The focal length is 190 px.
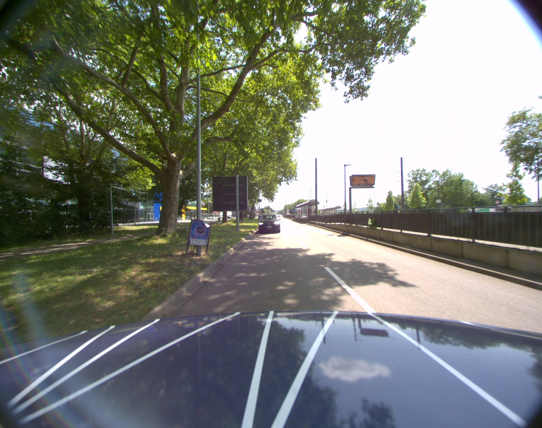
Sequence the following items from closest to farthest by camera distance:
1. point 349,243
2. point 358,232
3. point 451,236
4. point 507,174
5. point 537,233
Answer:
point 537,233 → point 451,236 → point 349,243 → point 358,232 → point 507,174

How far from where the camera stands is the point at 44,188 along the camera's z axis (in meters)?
14.8

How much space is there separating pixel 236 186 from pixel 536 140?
108 ft

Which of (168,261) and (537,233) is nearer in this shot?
(537,233)

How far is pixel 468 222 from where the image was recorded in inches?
204

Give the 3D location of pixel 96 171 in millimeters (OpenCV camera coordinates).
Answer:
(-15744, -3997, 17020)

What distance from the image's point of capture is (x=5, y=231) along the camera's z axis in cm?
1141

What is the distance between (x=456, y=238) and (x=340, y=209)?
47510mm

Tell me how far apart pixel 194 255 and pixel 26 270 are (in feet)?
15.3

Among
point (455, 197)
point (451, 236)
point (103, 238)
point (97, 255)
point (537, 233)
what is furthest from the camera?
point (455, 197)

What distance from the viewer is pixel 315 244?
10.2 metres

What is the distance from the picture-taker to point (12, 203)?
1244 centimetres

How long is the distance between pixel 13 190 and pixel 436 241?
24787 millimetres

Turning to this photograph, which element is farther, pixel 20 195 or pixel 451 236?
pixel 20 195

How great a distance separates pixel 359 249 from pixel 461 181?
71.6 meters

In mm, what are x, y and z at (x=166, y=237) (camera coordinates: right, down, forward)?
(-5375, 1095, 9672)

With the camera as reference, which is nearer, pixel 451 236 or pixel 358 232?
pixel 451 236

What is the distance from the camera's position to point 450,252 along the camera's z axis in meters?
5.57

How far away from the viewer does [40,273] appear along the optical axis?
16.5ft

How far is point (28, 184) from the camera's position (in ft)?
44.8

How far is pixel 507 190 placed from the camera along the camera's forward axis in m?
27.6

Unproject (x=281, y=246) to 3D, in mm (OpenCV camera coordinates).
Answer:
(518, 1587, 10004)

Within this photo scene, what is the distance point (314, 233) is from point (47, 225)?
66.9 ft
